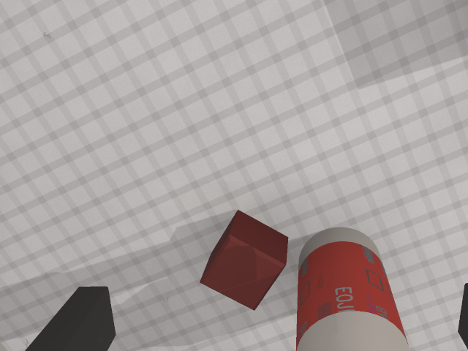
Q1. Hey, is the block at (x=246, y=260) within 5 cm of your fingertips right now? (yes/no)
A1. no

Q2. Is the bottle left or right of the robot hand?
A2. Right, I think.

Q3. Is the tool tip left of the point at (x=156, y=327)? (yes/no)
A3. no

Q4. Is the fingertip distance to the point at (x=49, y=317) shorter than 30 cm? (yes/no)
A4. yes

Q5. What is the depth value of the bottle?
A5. Roughly 16.7 cm.

